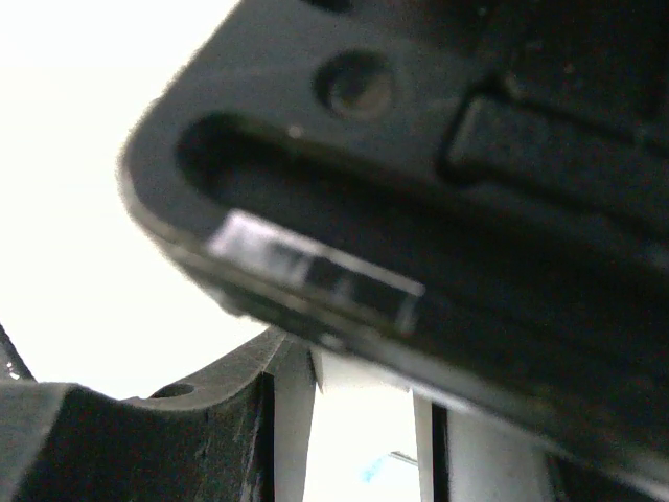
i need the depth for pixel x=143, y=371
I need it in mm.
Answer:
Roughly 205 mm from the viewpoint.
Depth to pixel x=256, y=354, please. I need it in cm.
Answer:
It's about 9.7 cm away.
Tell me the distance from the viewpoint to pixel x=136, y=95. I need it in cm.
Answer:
The camera is 15.0 cm from pixel x=136, y=95.
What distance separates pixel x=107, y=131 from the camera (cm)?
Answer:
Approximately 15.7 cm.
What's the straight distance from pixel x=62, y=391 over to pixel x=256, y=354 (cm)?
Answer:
Approximately 6.1 cm.
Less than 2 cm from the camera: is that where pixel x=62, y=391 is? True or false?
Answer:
False.
